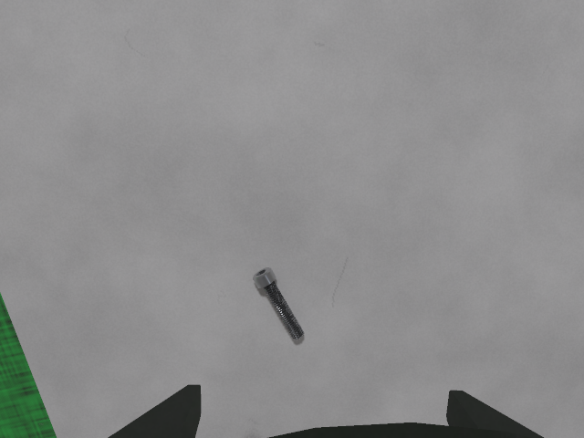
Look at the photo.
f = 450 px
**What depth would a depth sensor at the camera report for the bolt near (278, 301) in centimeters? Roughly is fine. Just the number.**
20

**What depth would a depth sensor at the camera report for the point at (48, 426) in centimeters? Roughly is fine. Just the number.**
22

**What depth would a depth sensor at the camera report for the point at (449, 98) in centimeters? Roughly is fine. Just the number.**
18

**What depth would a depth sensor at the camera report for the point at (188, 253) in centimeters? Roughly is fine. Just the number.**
20

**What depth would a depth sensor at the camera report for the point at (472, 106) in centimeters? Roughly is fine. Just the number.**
18

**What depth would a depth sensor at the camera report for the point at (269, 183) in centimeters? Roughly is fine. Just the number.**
19

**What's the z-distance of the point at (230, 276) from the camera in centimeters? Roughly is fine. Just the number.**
20

